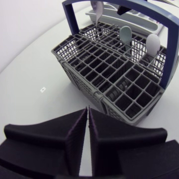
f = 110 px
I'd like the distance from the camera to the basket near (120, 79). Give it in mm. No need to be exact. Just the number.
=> 150
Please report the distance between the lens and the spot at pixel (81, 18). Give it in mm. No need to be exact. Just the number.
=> 567
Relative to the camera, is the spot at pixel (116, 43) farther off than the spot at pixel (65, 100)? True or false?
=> False.
